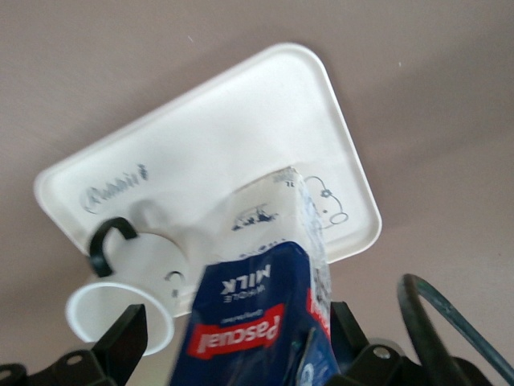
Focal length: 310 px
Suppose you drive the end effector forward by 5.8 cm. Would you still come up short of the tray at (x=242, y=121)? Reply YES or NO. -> YES
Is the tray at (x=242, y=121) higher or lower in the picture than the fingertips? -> higher
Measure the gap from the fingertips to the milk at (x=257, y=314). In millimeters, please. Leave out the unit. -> 20
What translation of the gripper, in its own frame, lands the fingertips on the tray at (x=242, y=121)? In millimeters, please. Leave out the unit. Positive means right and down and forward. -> [-3, -111, 126]
